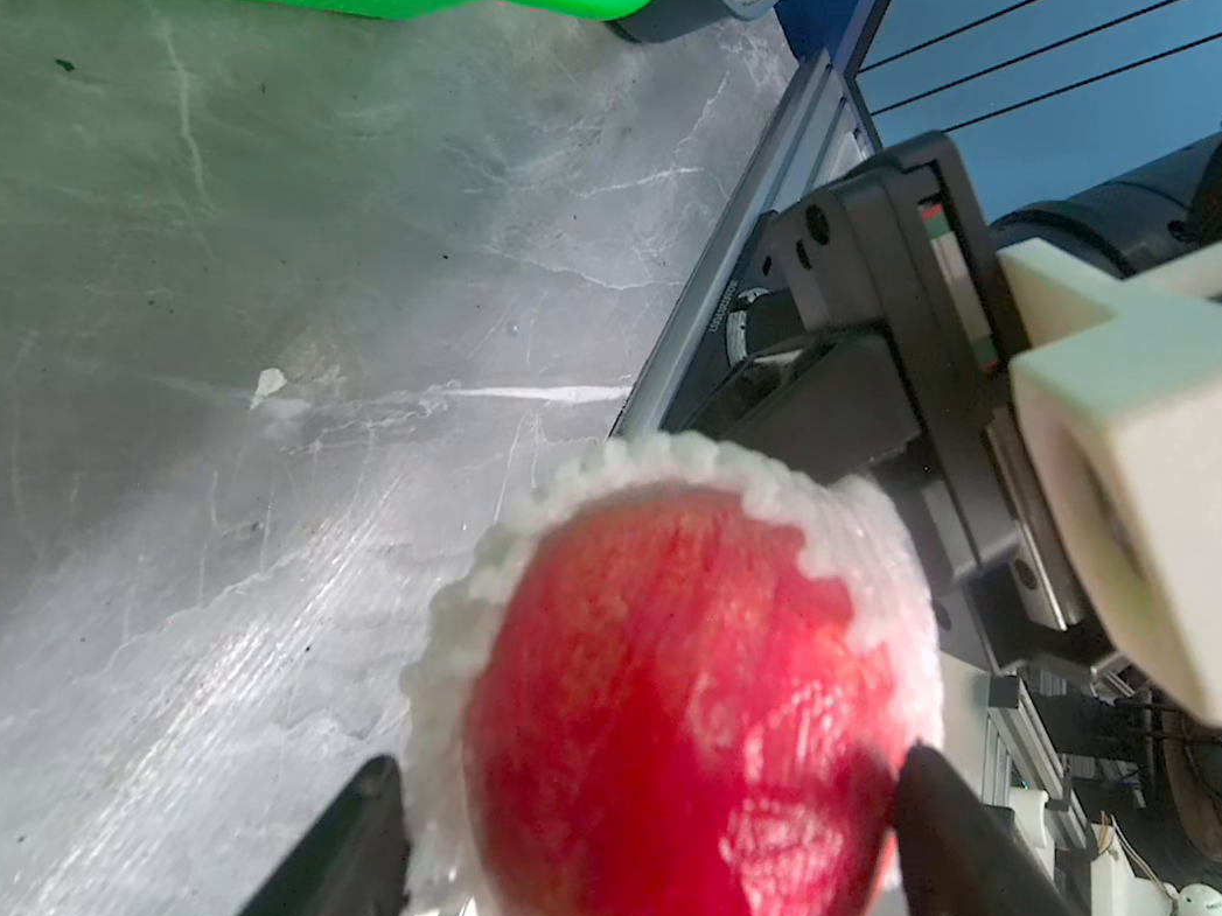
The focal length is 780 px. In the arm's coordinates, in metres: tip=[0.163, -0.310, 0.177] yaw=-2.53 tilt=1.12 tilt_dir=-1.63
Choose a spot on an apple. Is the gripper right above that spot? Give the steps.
Apple: at (676, 755)
Spot straight below the gripper: (656, 792)
Error right in the image ≈ -0.004 m
Error up in the image ≈ 0.005 m
Image right, in the arm's axes = (cos(yaw), sin(yaw)) = (cos(-2.53), sin(-2.53)) = (-0.819, -0.574)
Image up, in the arm's axes = (-sin(yaw), cos(yaw)) = (0.574, -0.819)
Move = error right · image right + error up · image up = -0.004 · (-0.819, -0.574) + 0.005 · (0.574, -0.819) = (0.006, -0.002) m
Goal = tip + move = (0.163, -0.310) + (0.006, -0.002) = (0.169, -0.312) m
Length of the move = √(0.006² + (-0.002)²) = 0.006 m
Lined up (within 0.02 m)? 0.006 < 0.02, so yes
